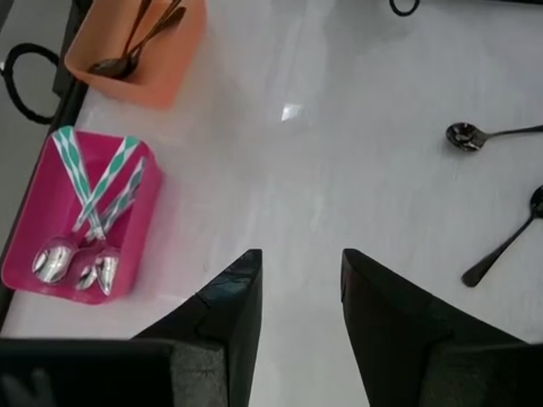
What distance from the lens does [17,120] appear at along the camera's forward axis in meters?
1.469

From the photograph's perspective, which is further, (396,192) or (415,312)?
(396,192)

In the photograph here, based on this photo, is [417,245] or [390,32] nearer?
[417,245]

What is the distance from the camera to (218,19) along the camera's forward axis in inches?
20.91

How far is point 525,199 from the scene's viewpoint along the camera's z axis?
1.430 ft

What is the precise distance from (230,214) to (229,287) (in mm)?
377

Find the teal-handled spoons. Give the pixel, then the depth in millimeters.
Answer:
(95,209), 417 millimeters

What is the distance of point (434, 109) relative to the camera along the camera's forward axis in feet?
1.554

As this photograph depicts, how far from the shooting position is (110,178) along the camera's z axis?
39.8 centimetres

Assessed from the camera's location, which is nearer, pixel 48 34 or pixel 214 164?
pixel 214 164

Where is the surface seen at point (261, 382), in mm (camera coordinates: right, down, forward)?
(-11, 199, 402)

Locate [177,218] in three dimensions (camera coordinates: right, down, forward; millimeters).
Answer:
(-118, 19, 457)

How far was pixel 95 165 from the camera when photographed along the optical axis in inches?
17.71

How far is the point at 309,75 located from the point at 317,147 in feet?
0.349

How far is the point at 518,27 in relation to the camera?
1.631 ft

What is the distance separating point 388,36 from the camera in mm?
506

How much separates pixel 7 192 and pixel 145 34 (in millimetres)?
1226

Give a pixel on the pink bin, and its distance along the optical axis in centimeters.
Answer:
(27, 242), 40.6 centimeters

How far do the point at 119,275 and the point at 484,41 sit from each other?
1.808ft
